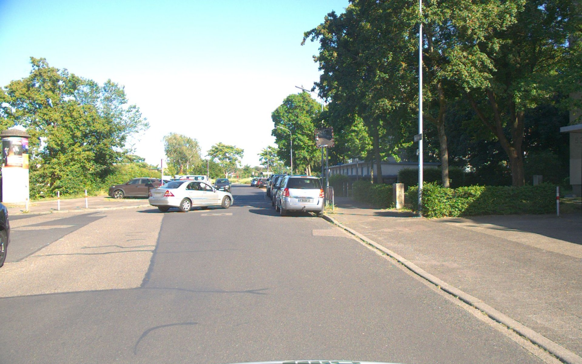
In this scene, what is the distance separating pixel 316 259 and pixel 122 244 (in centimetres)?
463

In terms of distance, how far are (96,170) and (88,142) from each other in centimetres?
312

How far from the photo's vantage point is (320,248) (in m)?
9.71

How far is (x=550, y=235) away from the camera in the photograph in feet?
34.3

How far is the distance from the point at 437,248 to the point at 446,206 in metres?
7.18

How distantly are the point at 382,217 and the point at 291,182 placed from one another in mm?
4376

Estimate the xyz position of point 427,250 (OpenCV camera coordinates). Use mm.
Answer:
(2560, 1316, 9514)

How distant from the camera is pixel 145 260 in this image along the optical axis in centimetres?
854

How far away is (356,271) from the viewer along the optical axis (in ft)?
24.4

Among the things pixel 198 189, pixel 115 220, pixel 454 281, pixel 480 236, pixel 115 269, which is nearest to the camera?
pixel 454 281

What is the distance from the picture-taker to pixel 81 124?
37810 mm

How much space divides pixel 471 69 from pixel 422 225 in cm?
603

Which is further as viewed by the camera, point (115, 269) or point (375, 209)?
point (375, 209)

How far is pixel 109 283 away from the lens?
6.79 meters

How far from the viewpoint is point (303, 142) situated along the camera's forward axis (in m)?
74.9

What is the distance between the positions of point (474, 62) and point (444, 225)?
642 cm

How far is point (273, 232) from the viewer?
12.5 meters

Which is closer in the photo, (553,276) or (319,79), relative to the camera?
(553,276)

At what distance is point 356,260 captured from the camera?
8523 millimetres

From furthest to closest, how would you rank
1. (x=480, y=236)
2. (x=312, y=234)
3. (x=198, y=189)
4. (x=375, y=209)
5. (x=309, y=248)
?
1. (x=198, y=189)
2. (x=375, y=209)
3. (x=312, y=234)
4. (x=480, y=236)
5. (x=309, y=248)

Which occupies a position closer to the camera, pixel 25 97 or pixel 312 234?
pixel 312 234

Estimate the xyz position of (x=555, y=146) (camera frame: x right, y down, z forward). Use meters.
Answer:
(29.94, -3.51, 56.38)

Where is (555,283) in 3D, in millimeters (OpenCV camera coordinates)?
(3480, 1338, 6564)
